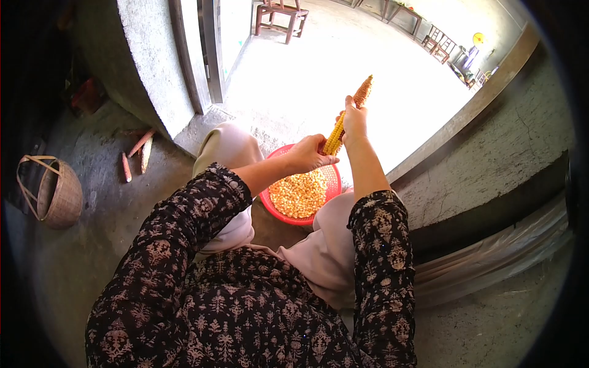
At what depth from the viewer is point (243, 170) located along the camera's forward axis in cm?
30.5

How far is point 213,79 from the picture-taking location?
724mm

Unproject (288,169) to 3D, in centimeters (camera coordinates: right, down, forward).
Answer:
(-0.9, -2.9, 34.3)

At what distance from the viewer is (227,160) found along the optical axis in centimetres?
32.4

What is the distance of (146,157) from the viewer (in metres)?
0.771

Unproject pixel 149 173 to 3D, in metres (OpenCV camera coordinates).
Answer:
(-0.743, -0.062, 0.773)

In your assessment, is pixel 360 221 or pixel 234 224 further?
pixel 234 224

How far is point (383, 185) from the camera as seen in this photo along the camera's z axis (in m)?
0.274

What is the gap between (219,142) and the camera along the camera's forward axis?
1.053 ft

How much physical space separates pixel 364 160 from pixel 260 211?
0.591 meters

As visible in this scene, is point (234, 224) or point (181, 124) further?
point (181, 124)

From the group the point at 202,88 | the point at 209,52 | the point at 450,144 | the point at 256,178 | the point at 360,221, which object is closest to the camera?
the point at 360,221

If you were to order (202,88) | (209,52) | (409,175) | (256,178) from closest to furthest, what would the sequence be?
(256,178) < (409,175) < (209,52) < (202,88)

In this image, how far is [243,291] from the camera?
22.1 centimetres

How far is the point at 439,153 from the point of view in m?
0.389

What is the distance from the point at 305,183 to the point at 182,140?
63.8cm

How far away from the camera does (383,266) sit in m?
0.227

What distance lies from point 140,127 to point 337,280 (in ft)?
4.367

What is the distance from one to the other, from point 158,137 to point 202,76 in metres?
0.438

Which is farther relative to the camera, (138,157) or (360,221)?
(138,157)

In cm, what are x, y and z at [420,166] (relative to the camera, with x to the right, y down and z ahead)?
(37.8, -5.6, 46.7)

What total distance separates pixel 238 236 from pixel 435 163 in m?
0.551

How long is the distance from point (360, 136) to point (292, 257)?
291 millimetres
